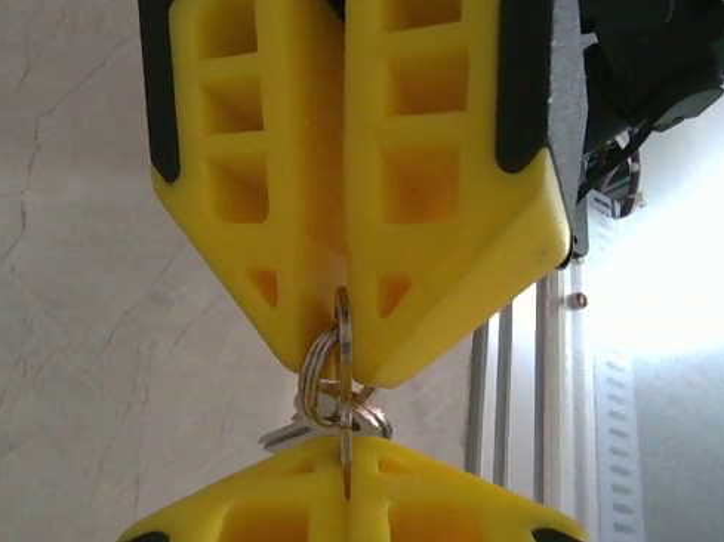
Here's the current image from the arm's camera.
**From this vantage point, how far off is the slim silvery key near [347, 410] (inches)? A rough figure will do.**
roughly 3 inches

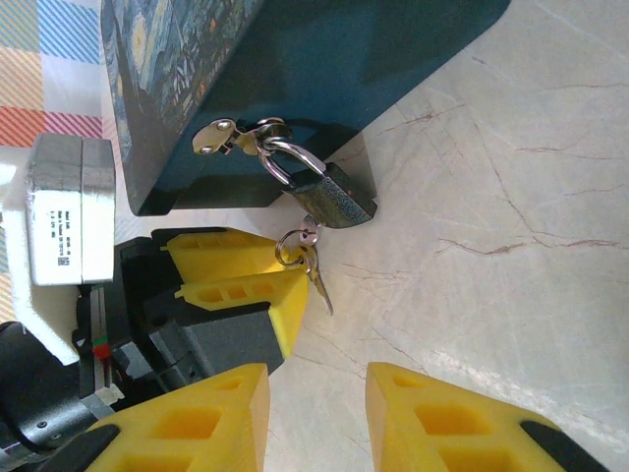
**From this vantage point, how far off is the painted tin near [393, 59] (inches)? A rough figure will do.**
roughly 5 inches

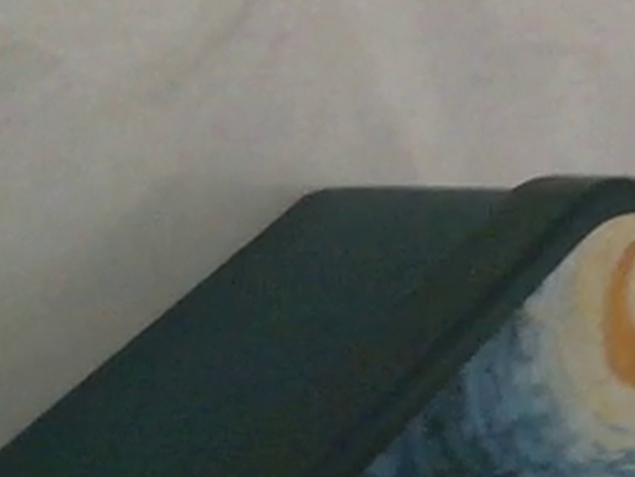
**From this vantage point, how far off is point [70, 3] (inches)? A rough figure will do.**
roughly 6 inches

